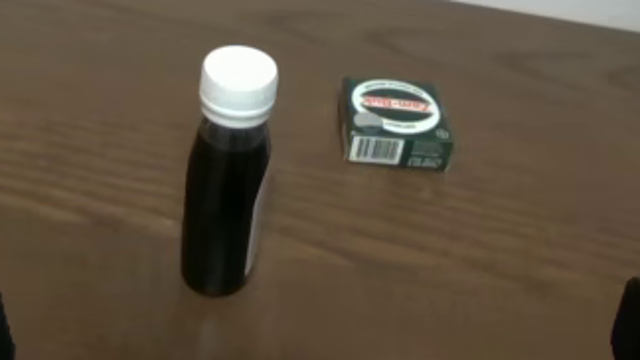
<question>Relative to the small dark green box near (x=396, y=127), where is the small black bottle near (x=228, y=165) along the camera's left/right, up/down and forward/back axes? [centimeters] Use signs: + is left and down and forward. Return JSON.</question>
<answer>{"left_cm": 8.6, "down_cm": 0.8, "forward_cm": -12.3}</answer>
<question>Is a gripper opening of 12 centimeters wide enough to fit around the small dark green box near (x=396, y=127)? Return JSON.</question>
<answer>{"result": true}</answer>
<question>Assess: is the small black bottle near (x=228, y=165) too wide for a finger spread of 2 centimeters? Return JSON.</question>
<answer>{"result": true}</answer>
